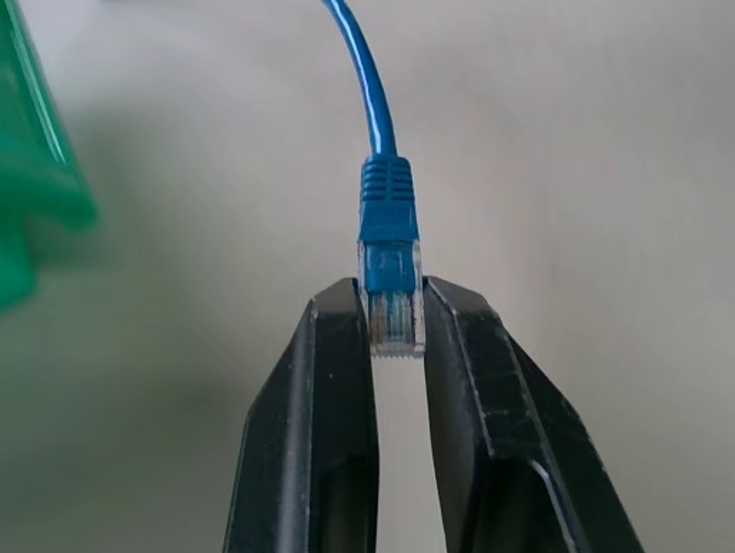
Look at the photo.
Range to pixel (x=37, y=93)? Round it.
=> From the viewpoint of this photo, pixel (x=37, y=93) is 14 cm away.
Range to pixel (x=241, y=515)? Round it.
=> From the viewpoint of this photo, pixel (x=241, y=515) is 6 cm away.
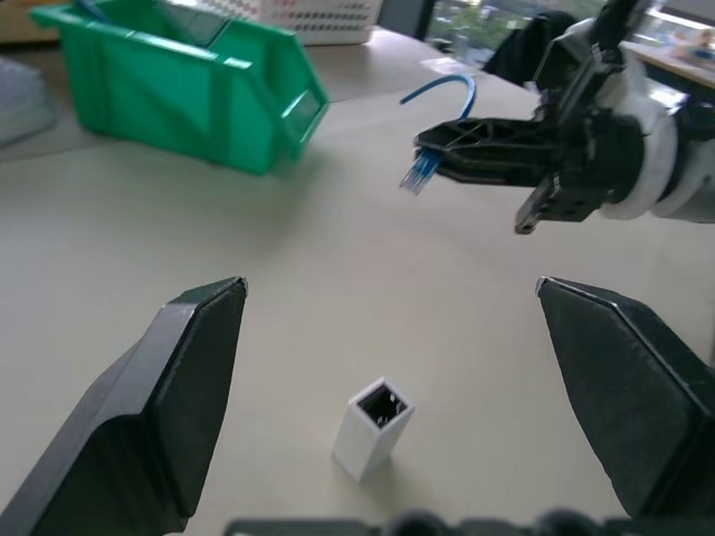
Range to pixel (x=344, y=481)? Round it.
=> From the viewpoint of this photo, pixel (x=344, y=481) is 17 cm away.
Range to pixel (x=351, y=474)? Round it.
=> From the viewpoint of this photo, pixel (x=351, y=474) is 18 cm away.
